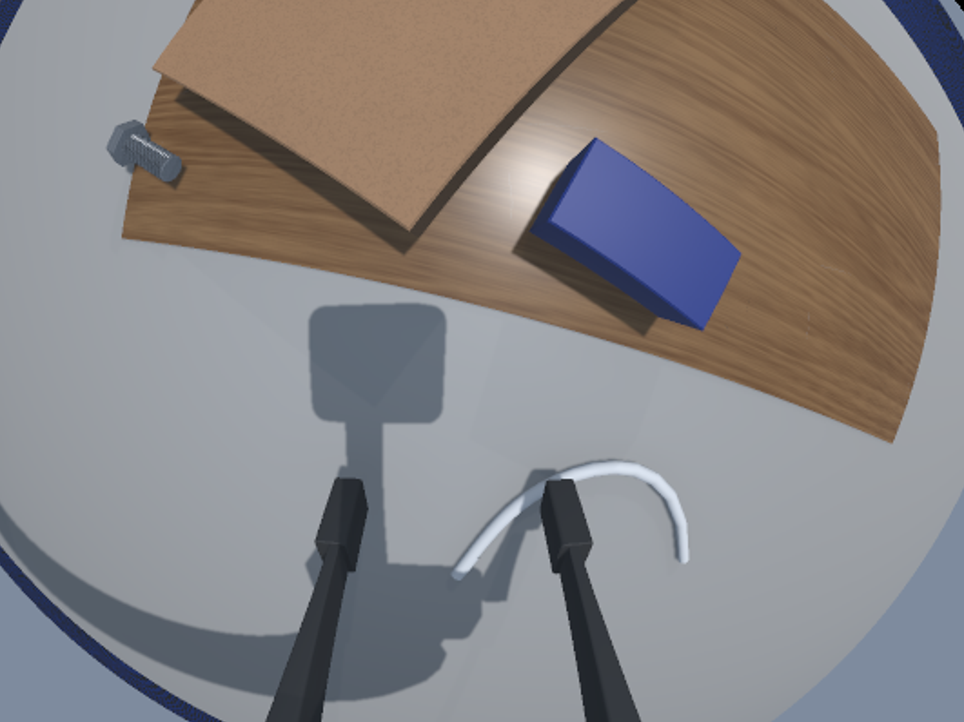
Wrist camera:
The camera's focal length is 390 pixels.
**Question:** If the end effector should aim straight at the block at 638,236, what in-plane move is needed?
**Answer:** 5.3 cm right, then 9.7 cm up.

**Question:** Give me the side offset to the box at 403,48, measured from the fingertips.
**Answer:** 1.5 cm left.

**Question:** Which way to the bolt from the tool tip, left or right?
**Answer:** Left.

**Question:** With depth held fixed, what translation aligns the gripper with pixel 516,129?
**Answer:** 2.3 cm right, then 12.8 cm up.

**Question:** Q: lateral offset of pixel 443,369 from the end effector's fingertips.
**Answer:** 0.4 cm left.

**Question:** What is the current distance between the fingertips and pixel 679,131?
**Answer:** 17.0 cm.

